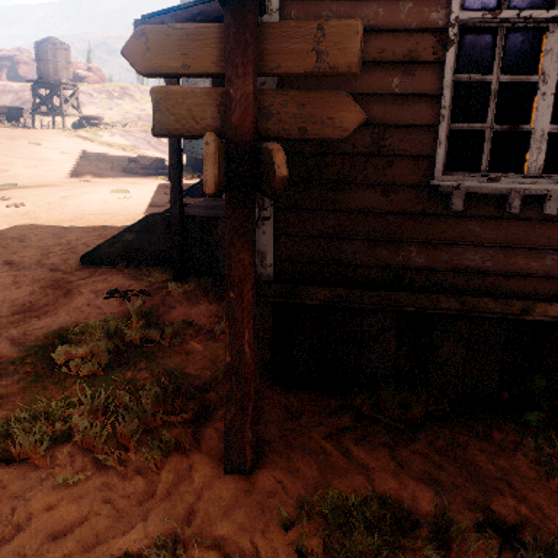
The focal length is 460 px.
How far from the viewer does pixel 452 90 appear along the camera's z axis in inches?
127

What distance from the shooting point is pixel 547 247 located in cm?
340

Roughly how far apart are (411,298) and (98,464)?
2489mm

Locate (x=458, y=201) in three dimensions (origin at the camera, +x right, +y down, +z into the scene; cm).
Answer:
(132, -58, 338)

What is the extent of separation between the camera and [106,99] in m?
49.1

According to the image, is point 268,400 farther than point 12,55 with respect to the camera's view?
No

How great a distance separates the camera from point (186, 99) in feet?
8.21

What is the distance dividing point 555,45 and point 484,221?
4.15 feet

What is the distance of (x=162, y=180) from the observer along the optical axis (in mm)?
21472

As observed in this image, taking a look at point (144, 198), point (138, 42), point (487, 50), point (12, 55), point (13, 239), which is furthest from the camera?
point (12, 55)

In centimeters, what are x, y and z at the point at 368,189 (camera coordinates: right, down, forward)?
(68, -69, 349)

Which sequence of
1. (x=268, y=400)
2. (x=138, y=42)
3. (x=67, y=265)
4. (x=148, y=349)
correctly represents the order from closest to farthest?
(x=138, y=42) < (x=268, y=400) < (x=148, y=349) < (x=67, y=265)

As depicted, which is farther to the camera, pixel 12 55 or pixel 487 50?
pixel 12 55

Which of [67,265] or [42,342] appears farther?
[67,265]

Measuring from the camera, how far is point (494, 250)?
11.4ft

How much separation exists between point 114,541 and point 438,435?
2258 millimetres

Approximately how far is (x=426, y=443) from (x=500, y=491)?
21.9 inches

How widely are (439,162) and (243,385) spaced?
6.81 feet

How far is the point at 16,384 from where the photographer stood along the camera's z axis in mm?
4164

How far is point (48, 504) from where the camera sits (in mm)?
2802

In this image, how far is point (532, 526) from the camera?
272 centimetres

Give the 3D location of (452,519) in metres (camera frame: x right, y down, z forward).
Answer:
(1.00, 1.37, 2.77)

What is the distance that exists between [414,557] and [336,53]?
2.64 m
